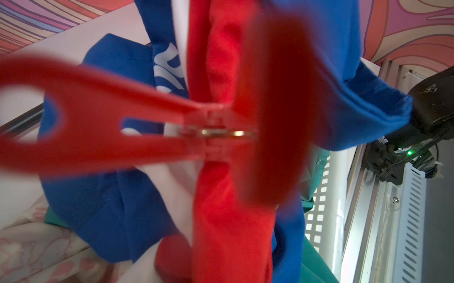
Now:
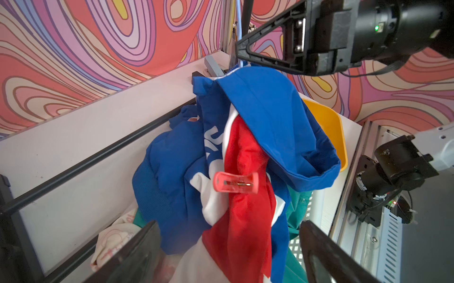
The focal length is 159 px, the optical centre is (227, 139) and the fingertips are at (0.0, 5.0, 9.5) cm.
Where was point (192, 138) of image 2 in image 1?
[132, 65]
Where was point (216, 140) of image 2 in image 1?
[177, 70]
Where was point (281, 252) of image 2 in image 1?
[293, 248]
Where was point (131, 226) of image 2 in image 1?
[36, 228]
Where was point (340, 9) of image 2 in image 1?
out of view
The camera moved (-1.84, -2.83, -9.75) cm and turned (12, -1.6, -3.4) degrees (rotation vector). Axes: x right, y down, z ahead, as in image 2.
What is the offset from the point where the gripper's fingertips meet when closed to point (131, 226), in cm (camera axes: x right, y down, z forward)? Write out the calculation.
Match in image 1: (36, 228)
Lens distortion: small
With the camera's turn undone = (36, 228) rotated by (-12, 1.6, 3.4) degrees = (14, 260)
Parallax in x = 14 - 131 = -117 px
Pixels from centre = 14 - 227 = -213 px
Depth = (focal length * move right - pixels from centre * move ahead) / parallax = (159 * (-1.84) - (-213) * (-9.75)) / (-117) = (-292.56 - 2076.75) / (-117) = -2369.31 / (-117) = 20.3 cm
Right of the camera: about -12.3 cm
Down from the camera: about 10.5 cm
Offset = (right, down, depth) - fingertips = (-12.3, 10.5, 20.3) - (0.0, 5.0, 9.5) = (-12.3, 5.5, 10.8) cm
Between the fingers? no
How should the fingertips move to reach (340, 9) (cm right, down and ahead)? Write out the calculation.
Match in image 1: out of view, so can't triangulate
Depth by eye: about 13.5 cm
Right of the camera: about 9.6 cm
Down from the camera: about -10.4 cm
Offset = (right, down, depth) - fingertips = (9.6, -10.4, 13.5) - (0.0, 5.0, 9.5) = (9.6, -15.4, 4.0) cm
Between the fingers? no
